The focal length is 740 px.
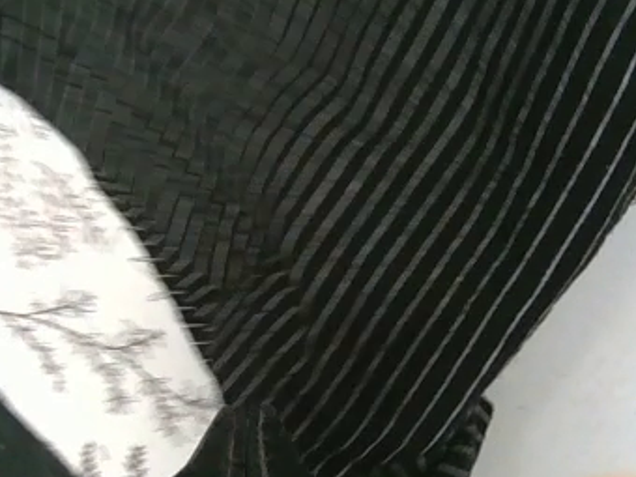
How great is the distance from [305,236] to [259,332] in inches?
1.07

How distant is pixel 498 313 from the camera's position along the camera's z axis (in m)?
0.16

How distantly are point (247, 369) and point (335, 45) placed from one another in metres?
0.08

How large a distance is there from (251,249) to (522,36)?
76 millimetres

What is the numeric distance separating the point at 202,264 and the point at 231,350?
0.080ft

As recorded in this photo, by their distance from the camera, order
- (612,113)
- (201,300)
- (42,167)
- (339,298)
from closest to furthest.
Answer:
(612,113) → (339,298) → (201,300) → (42,167)

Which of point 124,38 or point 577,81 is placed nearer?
point 577,81

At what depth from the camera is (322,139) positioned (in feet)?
0.56

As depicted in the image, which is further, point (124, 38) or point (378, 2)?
point (124, 38)

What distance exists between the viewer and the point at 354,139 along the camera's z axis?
16.9 cm

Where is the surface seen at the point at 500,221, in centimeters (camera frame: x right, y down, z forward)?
(3.8, -0.3, 15.9)

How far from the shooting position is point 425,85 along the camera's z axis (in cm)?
16.4

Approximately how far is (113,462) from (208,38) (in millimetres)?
135

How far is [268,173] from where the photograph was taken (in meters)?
0.18

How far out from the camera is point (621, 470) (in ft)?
0.56

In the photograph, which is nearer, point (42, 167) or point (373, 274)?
point (373, 274)

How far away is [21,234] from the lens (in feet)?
0.75

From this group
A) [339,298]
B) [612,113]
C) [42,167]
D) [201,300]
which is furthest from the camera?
[42,167]

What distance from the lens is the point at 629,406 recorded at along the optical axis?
0.17 metres

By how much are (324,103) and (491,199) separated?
4.3 centimetres

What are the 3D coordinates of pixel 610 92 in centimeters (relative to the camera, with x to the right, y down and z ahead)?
(5.5, -2.7, 14.9)

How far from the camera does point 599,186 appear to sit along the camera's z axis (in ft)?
0.50

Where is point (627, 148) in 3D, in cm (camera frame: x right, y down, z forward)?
(5.9, -1.7, 14.9)
